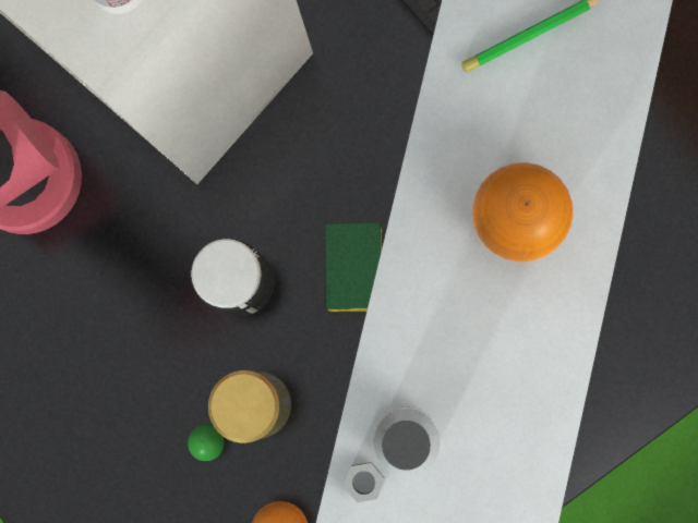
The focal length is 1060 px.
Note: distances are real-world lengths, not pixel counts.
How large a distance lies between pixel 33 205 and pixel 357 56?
409 millimetres

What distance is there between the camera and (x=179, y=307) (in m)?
1.216

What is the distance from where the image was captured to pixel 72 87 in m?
1.255

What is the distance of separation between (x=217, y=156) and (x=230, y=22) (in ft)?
0.889

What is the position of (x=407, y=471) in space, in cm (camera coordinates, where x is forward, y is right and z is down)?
(67.6, 3.7, 13.4)

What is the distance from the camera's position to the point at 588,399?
1.174 m

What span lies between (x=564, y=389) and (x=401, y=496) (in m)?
0.141

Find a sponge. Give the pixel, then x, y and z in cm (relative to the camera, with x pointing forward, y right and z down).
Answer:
[350,265], at (117.0, 0.2, 0.4)

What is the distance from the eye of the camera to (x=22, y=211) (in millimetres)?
1205

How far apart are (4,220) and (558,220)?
0.719m

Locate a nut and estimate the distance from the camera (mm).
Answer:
[358, 494], 755 mm

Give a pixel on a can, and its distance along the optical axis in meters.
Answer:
(249, 405), 1.088 meters

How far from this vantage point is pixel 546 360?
30.33 inches

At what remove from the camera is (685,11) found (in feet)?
3.996

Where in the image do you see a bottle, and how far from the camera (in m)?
[407, 441], 0.653 m

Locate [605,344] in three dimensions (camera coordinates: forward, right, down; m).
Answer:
(1.180, 0.286, 0.093)

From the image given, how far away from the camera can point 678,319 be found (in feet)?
3.865

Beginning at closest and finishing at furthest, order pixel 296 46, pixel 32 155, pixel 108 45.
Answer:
pixel 108 45
pixel 32 155
pixel 296 46

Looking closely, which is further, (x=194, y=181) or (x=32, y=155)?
(x=194, y=181)

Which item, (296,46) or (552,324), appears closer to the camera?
(552,324)

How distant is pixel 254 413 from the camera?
3.565 ft
